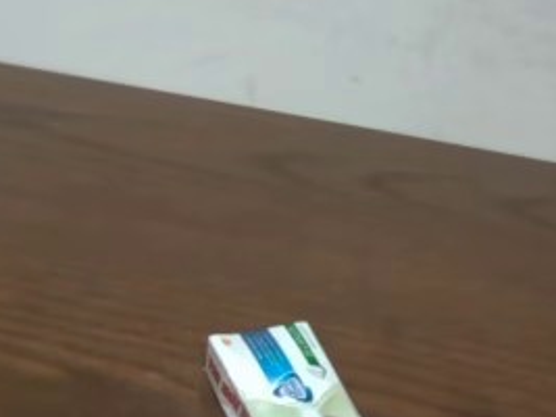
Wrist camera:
- viewer distance to the surface at 550,23 (cm): 55.3
- distant one of the surface at 61,240, the surface at 186,413: surface at 61,240
- the surface at 409,259 camera distance (cm): 45.1
